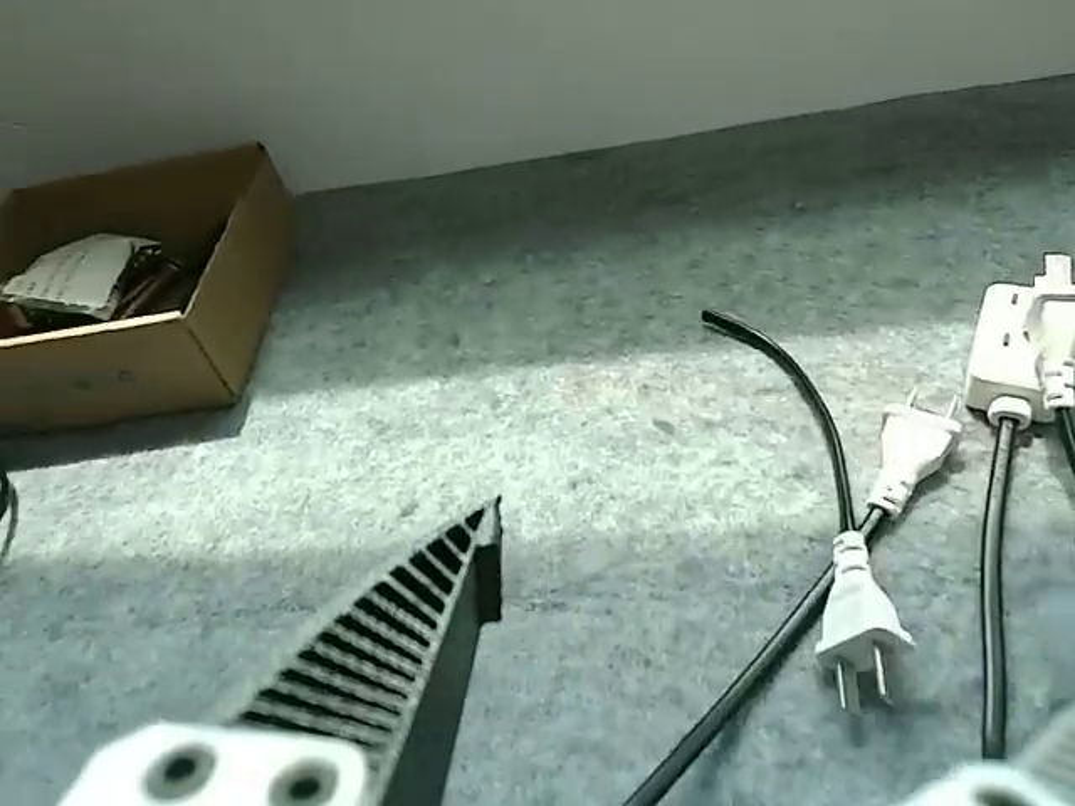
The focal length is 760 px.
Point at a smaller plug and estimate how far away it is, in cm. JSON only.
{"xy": [864, 630], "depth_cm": 19.3}
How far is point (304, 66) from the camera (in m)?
0.408
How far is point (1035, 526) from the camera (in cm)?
22.3
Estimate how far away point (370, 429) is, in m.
0.306
